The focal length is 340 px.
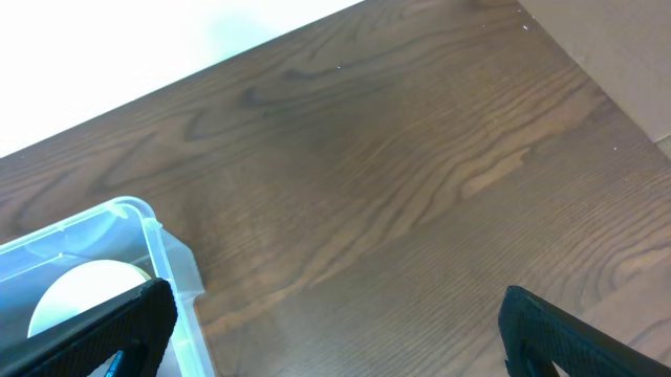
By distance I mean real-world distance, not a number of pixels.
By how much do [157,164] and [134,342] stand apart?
0.429 m

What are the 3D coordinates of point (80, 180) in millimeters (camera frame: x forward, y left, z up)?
(448, 335, 9)

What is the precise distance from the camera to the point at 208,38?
45.2 cm

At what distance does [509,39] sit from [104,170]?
61.6 cm

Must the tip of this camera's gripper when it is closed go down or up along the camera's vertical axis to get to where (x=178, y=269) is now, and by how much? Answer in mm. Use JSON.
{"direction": "down", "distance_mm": 46}

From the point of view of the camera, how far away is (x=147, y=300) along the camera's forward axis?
7.9 cm

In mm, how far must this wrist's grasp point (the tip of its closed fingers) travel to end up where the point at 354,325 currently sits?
320

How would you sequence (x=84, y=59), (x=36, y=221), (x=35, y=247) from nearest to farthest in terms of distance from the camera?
(x=35, y=247) < (x=84, y=59) < (x=36, y=221)

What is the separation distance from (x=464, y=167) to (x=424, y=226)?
3.98 inches

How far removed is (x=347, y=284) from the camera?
1.325 ft

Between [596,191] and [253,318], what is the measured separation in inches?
18.17

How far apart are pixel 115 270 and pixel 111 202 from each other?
88mm

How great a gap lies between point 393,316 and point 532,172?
0.864 feet

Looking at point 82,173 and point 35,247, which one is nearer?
point 35,247

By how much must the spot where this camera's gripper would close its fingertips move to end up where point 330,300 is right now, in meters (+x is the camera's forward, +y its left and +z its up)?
(0.303, 0.002, -0.098)

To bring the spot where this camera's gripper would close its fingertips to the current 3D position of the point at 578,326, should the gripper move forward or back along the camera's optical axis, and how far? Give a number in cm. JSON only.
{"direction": "back", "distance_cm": 2.2}

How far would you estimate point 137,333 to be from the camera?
75mm

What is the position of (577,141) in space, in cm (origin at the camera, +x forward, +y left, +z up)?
(46.1, -33.5, 6.2)

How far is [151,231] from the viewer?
283 millimetres

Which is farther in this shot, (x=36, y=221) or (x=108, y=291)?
(x=36, y=221)

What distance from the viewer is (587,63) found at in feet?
1.612

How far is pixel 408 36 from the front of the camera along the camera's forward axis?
0.521 meters

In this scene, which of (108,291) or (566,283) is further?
(566,283)

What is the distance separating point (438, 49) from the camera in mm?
513

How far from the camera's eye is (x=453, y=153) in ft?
1.500

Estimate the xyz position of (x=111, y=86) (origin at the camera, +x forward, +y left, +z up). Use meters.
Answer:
(0.442, 0.289, 0.132)

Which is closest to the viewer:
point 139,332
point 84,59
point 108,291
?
point 139,332
